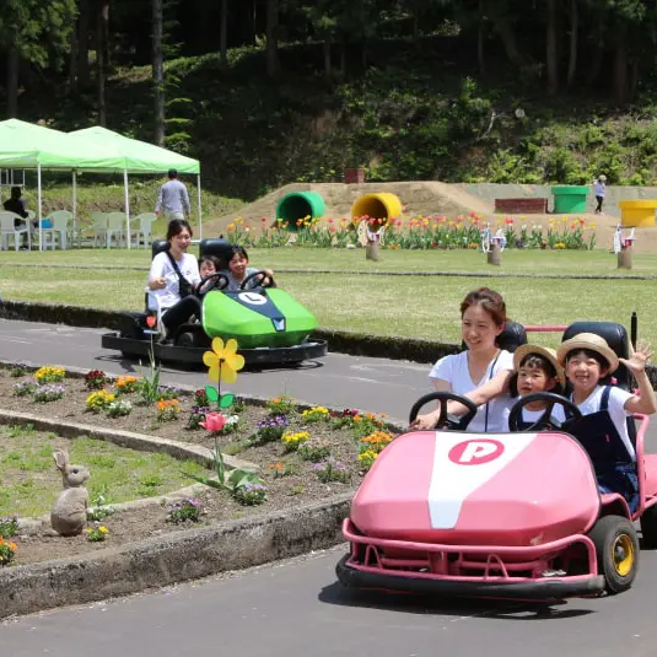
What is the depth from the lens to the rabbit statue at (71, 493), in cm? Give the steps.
Edge pixels: (67, 451), (64, 536)
Actual size parallel to the image plane ≈ 34.8 cm
Apparent size = √((67 − 64)² + (536 − 451)²) = 85 px
Focal length ≈ 1510 px
Distance from the camera = focal length × actual size ÷ apparent size = 1510 × 34.8 ÷ 85 = 618.2 cm
